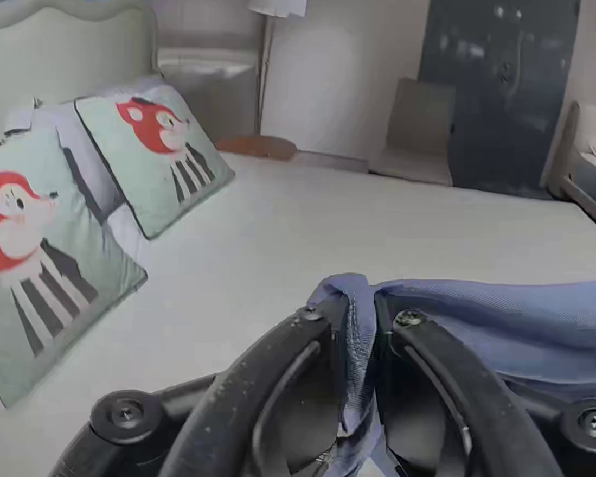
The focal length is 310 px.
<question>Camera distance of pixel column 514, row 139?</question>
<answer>Depth: 220.4 centimeters.</answer>
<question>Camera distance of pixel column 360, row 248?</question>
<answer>Depth: 76.6 centimeters.</answer>
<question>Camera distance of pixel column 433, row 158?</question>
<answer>Depth: 158.2 centimeters.</answer>
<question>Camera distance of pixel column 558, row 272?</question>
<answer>Depth: 64.1 centimeters.</answer>
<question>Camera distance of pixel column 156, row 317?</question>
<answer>Depth: 56.0 centimeters.</answer>
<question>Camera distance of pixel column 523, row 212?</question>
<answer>Depth: 92.6 centimeters.</answer>
